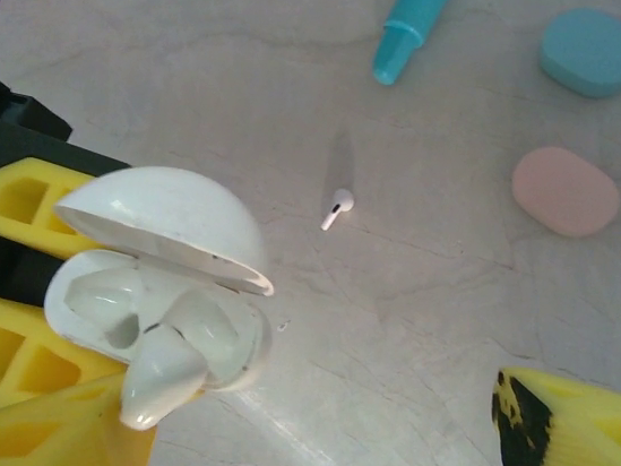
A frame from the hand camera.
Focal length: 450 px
How far is the blue case at (594, 51) from me, looking through this camera in cm? Answer in a sentence.
Answer:
Seen from the camera, the blue case at (594, 51) lies at a depth of 26 centimeters.
Which lies at the greater depth: the table at (413, 325) or the white earbud at (164, 368)? Answer in a sentence.
Answer:
Comparing how far the table at (413, 325) and the white earbud at (164, 368) are from the camera, the farther is the table.
Along the viewing direction, how far away is the teal pen at (419, 2) in cm? Answer in a sentence.
Answer:
Looking through the camera, the teal pen at (419, 2) is about 30 centimeters away.
For this image, determine the depth of the loose earbud at (337, 203). Report lengths in cm. Answer in a sentence.
Answer:
Relative to the camera, the loose earbud at (337, 203) sits at a depth of 31 centimeters.
Quick one: depth of the pink case at (566, 191) in cm? Answer in a sentence.
Answer:
From the lens, the pink case at (566, 191) is about 25 centimeters away.
Give the depth of the surface at (497, 105) relative to the camera. Report lengths in cm. Answer in a sentence.
Answer:
The distance between the camera and the surface at (497, 105) comes out to 30 centimeters.
Given the surface at (139, 65) and the surface at (40, 139), return the one farther from the camera. Answer in a sentence.
Answer:
Comparing how far the surface at (139, 65) and the surface at (40, 139) are from the camera, the farther is the surface at (139, 65).
